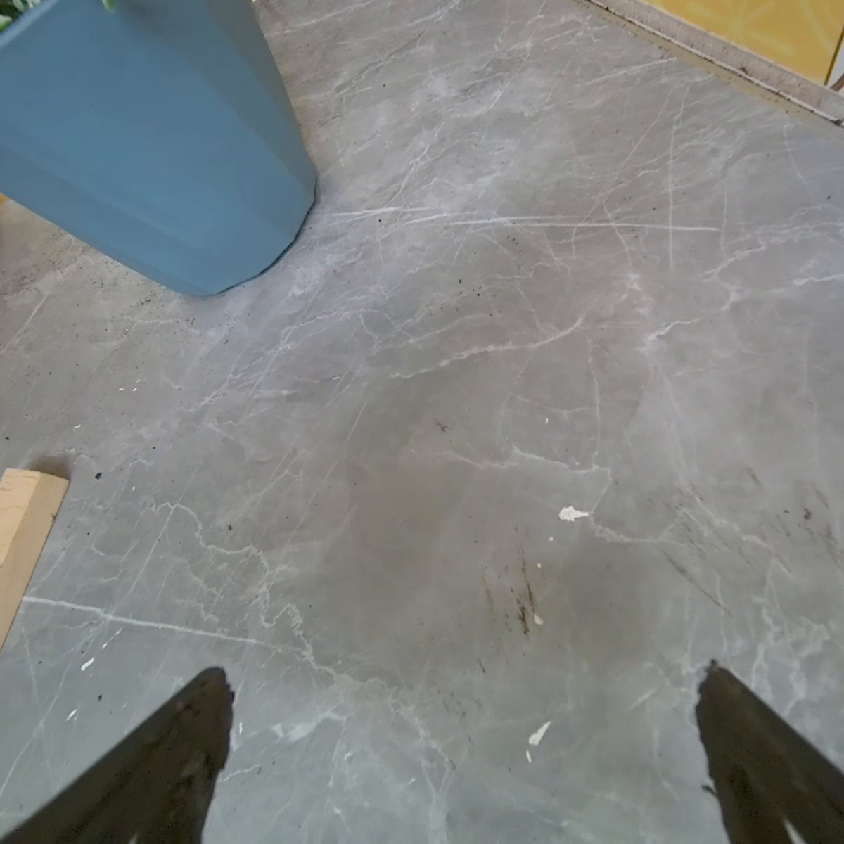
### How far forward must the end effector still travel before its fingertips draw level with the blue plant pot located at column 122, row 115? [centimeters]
About 12.8 cm

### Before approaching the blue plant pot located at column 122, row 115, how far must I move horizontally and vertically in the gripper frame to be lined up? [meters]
0.116 m to the left, 0.104 m up

